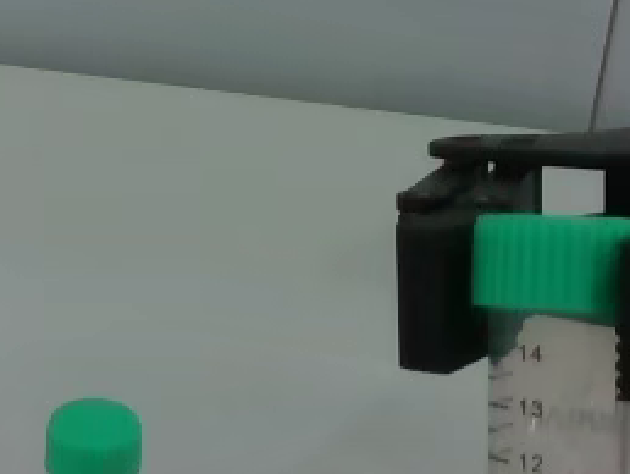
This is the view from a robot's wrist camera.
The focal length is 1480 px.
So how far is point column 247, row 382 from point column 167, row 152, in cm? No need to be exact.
20cm

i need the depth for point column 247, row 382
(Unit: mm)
559mm

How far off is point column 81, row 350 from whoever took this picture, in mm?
562mm

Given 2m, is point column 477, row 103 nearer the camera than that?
yes

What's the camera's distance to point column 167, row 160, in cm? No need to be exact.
72cm

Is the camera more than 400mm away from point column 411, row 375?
yes

